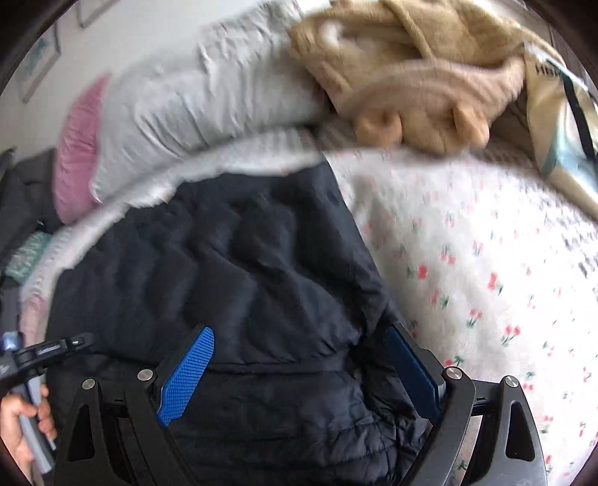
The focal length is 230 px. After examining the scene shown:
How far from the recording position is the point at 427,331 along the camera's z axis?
0.442 feet

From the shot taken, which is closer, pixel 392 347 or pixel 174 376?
pixel 174 376

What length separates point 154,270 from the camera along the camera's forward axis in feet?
0.735

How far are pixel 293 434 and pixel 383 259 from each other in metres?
0.156

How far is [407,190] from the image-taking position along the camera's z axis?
229mm

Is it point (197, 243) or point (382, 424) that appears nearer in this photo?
point (382, 424)

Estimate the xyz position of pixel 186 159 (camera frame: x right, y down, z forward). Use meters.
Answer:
(-0.318, -0.274, 0.534)

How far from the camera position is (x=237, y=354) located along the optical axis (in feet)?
0.492

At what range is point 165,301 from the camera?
19.3 cm

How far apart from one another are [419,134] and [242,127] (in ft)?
1.439

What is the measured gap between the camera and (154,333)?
176 millimetres

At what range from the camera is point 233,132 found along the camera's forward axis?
0.520 metres

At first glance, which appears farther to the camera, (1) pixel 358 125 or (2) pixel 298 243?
(1) pixel 358 125

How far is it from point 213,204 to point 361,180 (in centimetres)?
19.7

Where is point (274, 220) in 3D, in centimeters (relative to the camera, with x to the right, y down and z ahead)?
(-2.7, -3.9, 22.2)

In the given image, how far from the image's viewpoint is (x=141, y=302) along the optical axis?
198mm

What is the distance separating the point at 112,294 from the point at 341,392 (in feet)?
0.897

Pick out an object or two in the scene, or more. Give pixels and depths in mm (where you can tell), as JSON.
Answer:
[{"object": "beige fluffy robe", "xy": [411, 75], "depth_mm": 224}, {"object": "bag", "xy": [561, 123]}, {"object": "pink pillow", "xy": [75, 149]}, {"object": "floral bedspread", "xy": [467, 261], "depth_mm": 150}, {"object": "grey pillow", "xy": [209, 100], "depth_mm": 451}]
